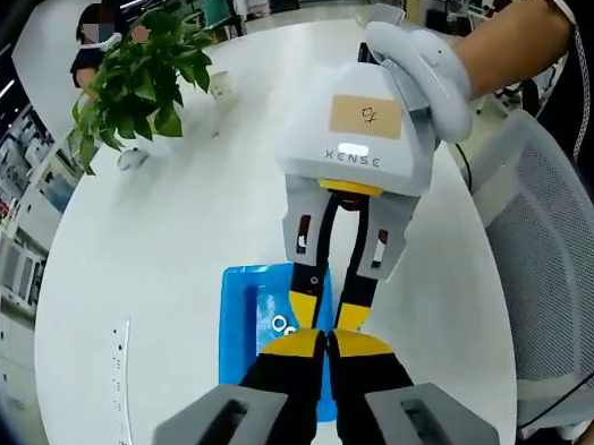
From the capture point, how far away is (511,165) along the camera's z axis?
246 millimetres

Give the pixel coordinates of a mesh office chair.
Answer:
[546, 242]

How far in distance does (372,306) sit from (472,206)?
223 millimetres

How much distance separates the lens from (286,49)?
802 millimetres

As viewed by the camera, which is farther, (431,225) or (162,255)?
(162,255)

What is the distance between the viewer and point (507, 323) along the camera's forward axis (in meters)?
0.198

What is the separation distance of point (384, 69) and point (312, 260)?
0.408 ft

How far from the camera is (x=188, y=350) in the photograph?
10.72 inches

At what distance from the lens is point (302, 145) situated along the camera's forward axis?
86mm

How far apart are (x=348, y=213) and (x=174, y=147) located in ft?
1.559

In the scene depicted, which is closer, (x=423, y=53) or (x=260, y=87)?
(x=423, y=53)

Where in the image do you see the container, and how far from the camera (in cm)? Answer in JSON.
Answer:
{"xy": [240, 301], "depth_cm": 28.2}

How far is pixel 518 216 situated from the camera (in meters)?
0.251

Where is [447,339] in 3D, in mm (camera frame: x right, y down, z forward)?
(173, 140, 217)

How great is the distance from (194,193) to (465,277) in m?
0.466

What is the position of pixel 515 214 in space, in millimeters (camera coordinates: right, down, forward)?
(342, -12, 260)

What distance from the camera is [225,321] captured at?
237 millimetres

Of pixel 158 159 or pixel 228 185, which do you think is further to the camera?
pixel 158 159

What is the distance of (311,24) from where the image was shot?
107.5 cm
